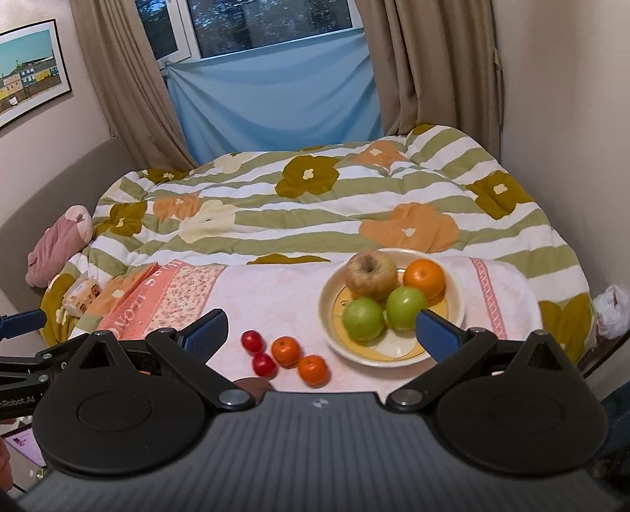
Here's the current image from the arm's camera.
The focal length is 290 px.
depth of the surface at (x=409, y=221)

82.0 centimeters

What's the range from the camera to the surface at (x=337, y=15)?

116.7 centimeters

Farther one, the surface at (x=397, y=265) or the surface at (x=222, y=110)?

the surface at (x=222, y=110)

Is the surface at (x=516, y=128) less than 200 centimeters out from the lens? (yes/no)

yes

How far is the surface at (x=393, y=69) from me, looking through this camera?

110.1 centimeters

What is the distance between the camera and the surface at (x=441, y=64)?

103.4 centimeters

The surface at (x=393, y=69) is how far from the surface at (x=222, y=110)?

96.0 centimeters

